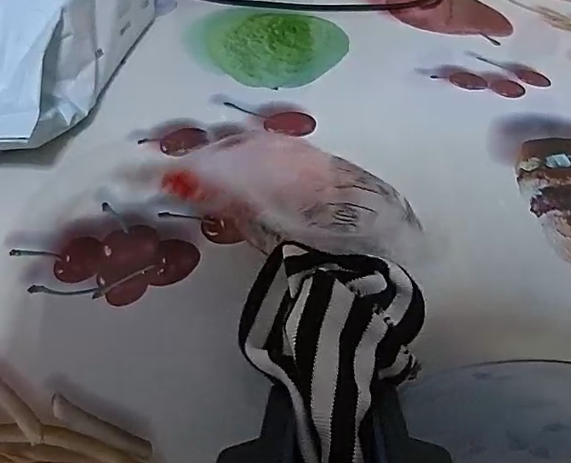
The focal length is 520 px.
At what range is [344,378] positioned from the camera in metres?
0.105

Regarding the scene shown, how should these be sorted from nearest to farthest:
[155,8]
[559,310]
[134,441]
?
[134,441] < [559,310] < [155,8]

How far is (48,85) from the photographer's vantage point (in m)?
0.165

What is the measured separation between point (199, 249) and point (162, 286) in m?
0.017

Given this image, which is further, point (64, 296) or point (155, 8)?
point (155, 8)

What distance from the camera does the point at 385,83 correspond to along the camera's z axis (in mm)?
232

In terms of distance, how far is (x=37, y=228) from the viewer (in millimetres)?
170

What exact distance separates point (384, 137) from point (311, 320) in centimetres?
11.2

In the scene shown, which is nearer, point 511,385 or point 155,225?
point 511,385

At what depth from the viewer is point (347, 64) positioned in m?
0.244

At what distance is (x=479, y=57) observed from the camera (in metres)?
0.257

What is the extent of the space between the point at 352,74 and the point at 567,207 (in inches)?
4.53

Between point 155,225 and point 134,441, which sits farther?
point 155,225

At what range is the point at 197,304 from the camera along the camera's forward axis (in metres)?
0.149

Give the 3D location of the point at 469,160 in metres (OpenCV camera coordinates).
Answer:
(0.071, -0.028, 0.195)

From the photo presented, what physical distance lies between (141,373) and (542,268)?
0.421ft

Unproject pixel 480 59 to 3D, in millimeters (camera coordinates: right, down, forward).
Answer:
(102, -94, 256)

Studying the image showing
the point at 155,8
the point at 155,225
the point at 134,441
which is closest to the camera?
the point at 134,441

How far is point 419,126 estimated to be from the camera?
210 millimetres

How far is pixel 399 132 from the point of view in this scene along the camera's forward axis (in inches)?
8.09

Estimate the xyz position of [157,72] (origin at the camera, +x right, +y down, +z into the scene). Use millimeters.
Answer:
(-61, -76, 238)
